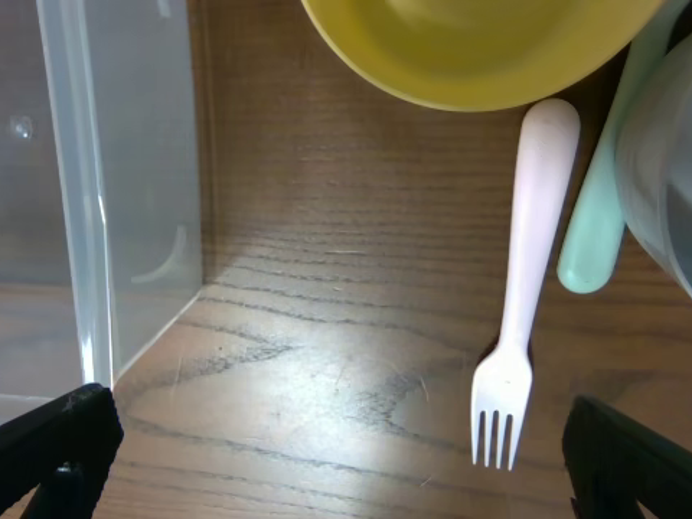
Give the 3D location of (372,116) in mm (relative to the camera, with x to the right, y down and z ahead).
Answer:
(11, -60, 195)

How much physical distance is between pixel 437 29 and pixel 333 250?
100 mm

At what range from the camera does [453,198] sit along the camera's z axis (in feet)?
0.655

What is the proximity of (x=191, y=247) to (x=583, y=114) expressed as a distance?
0.177m

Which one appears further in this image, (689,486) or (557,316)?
(557,316)

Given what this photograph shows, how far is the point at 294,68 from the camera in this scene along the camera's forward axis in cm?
19.4

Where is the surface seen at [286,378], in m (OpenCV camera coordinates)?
(-0.030, 0.059, 0.230)

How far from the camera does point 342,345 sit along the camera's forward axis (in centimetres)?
22.2

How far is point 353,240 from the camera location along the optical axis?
209mm

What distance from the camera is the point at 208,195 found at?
0.212 m

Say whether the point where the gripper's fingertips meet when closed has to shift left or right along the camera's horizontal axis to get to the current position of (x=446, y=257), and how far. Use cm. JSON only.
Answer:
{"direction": "right", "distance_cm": 4.6}

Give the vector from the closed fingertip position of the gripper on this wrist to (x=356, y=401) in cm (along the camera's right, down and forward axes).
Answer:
(0.8, 3.5, 13.4)

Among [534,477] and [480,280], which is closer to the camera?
[480,280]

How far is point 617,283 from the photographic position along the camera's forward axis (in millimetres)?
200

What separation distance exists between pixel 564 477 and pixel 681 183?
0.143 m

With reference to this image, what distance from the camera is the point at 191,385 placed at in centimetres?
23.8

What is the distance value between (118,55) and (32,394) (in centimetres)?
18.4

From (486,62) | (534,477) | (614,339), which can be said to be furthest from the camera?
(534,477)

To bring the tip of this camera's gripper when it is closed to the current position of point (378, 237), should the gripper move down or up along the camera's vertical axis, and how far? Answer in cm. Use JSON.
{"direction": "up", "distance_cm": 4.4}

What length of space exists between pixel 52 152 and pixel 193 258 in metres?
0.082

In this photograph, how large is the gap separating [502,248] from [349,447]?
4.85 inches

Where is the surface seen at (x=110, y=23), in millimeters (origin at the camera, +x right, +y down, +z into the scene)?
(-101, -101, 196)

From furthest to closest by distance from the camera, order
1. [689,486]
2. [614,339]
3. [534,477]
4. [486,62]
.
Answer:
1. [534,477]
2. [614,339]
3. [486,62]
4. [689,486]

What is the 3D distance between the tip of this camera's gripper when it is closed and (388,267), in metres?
0.121

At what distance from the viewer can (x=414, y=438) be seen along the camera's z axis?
230mm

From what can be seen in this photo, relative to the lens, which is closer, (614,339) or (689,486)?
(689,486)

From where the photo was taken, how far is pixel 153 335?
22.9 centimetres
